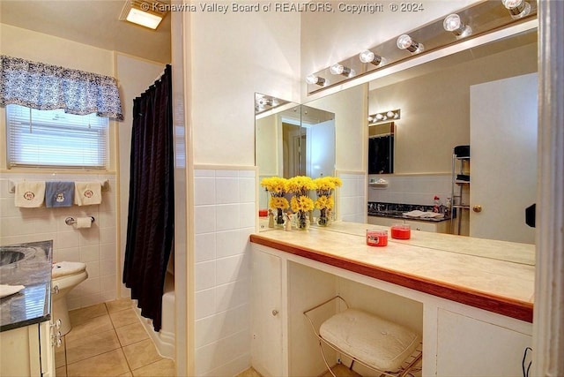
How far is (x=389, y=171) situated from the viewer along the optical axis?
146 cm

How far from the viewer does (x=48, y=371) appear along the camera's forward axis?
0.83 metres

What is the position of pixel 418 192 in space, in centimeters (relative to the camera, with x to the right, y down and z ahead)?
(70, 2, 135)

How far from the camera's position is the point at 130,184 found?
245 centimetres

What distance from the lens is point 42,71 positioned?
7.15ft

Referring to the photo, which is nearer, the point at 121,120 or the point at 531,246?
the point at 531,246

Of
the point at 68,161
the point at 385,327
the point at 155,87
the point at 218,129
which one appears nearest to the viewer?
the point at 385,327

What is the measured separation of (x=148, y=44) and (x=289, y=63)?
1512mm

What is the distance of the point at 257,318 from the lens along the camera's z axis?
60.8 inches

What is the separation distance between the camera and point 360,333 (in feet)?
3.89

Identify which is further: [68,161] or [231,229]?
[68,161]

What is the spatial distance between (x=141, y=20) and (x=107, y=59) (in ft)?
2.47

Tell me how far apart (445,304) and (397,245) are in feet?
1.56

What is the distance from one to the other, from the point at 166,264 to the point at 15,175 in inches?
62.3

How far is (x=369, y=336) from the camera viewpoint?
1.16m

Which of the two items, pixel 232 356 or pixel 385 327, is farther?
pixel 232 356

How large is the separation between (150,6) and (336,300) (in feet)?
7.84

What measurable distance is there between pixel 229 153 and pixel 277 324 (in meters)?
0.98

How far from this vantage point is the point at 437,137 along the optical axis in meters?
1.28

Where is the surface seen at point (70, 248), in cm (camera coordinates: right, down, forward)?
(-192, 54, 238)

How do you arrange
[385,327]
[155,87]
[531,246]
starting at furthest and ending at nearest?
[155,87] > [385,327] > [531,246]

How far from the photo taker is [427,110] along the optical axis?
1.31m

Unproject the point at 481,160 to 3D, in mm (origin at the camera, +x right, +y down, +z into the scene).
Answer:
(876, -124, 1152)
